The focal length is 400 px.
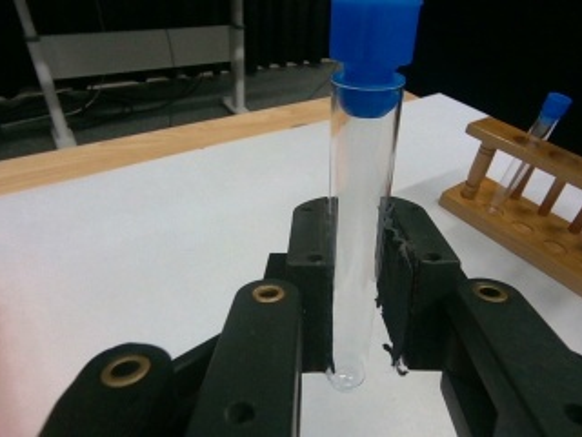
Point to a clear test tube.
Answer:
(366, 137)

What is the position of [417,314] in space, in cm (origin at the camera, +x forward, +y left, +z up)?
(7.5, -2.4, -1.9)

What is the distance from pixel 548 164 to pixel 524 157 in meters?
0.018

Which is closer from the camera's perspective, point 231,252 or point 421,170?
point 231,252

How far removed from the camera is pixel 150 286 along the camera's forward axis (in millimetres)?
275

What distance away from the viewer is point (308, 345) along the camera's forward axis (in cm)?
8.3

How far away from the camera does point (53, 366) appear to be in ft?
0.742

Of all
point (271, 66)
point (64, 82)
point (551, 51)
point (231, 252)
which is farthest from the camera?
point (271, 66)

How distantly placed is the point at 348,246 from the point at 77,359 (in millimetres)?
214

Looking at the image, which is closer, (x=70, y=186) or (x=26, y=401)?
(x=26, y=401)

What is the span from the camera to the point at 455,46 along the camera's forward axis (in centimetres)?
111.2

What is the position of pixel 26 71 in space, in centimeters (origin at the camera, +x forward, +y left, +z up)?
(180.0, 115.3, 64.0)

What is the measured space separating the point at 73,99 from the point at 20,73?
21.3cm

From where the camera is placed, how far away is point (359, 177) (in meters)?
0.070

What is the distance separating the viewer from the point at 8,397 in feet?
0.696

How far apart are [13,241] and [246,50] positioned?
2.166m

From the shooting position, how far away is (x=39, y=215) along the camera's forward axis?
1.064 ft

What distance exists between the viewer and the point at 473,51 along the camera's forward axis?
1063mm
